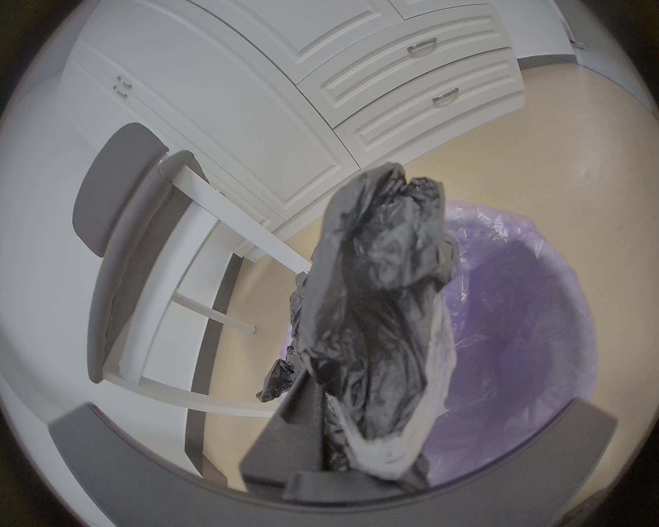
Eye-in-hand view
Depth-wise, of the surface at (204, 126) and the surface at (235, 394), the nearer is the surface at (204, 126).
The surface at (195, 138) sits 468 mm from the camera.
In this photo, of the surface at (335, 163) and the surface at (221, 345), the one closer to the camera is the surface at (335, 163).
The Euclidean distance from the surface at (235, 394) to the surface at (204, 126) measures 985 mm.
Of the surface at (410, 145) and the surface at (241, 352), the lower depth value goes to the surface at (410, 145).
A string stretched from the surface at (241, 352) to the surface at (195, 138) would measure 857 mm.
